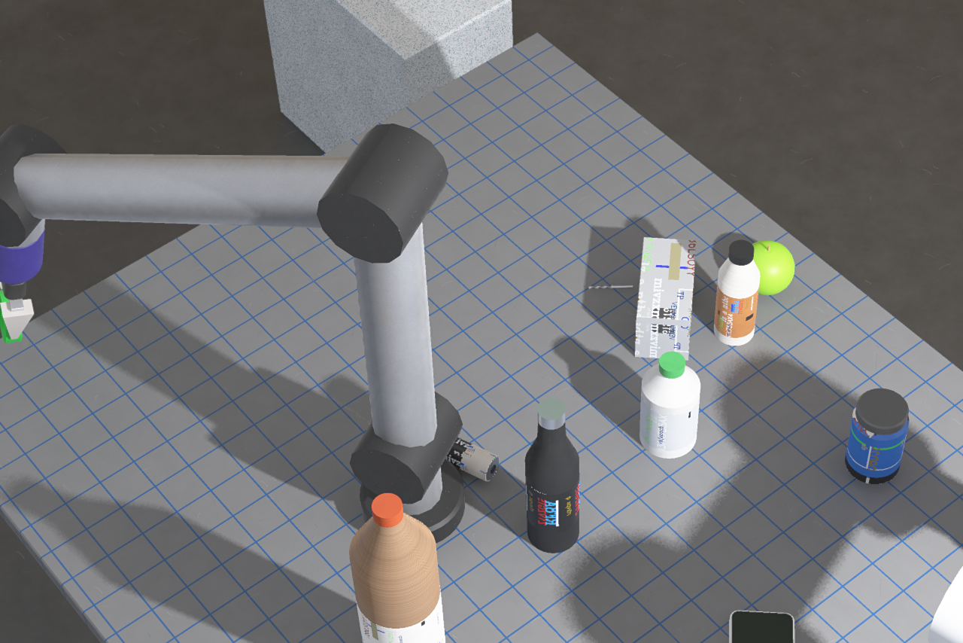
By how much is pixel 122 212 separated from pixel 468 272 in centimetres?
60.5

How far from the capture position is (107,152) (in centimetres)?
388.8

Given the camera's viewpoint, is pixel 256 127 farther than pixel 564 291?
Yes

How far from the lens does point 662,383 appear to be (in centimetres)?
227.1

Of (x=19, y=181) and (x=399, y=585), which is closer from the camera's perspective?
(x=399, y=585)

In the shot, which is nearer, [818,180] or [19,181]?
[19,181]

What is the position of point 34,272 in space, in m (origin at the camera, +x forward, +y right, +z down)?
(2.287, -0.514, -0.056)

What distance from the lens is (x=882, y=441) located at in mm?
2243

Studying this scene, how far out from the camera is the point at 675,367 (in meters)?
2.26

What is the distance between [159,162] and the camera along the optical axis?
80.12 inches

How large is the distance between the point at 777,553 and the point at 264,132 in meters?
1.93

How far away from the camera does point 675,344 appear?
2.42 meters

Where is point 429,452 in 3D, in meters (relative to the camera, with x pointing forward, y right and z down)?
(2.182, -0.057, 0.143)

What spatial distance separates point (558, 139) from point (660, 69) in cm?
133.4

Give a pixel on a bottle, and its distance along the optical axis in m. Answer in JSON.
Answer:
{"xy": [669, 407], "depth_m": 2.274}

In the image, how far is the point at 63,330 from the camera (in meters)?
2.51

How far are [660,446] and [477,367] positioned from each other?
0.851 ft

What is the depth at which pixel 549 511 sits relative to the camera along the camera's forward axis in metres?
2.21
